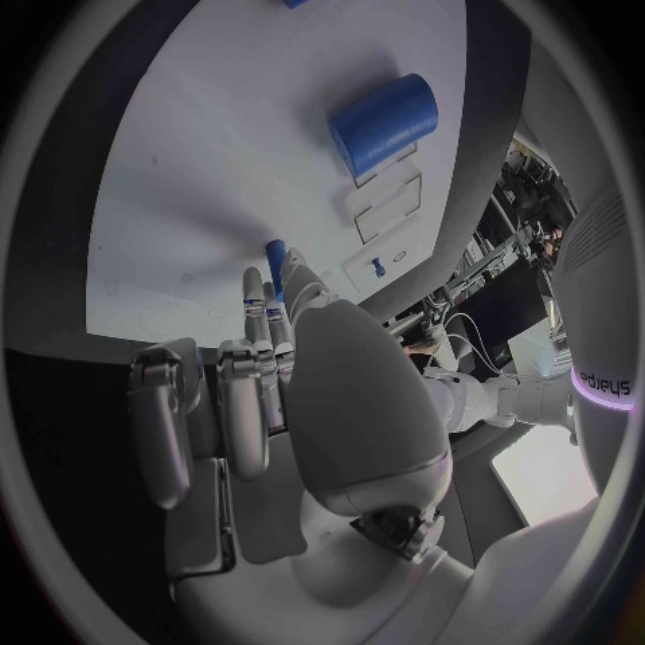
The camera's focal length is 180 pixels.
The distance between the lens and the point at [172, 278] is 11.4 cm.
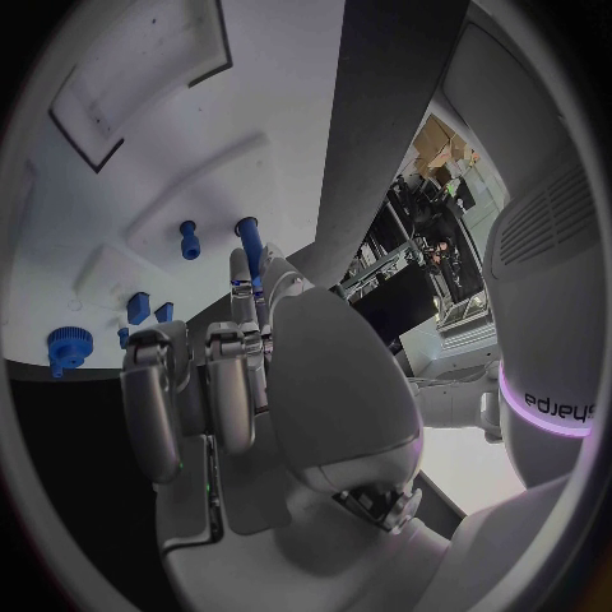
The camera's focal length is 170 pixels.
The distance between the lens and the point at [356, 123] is 11.0 cm.
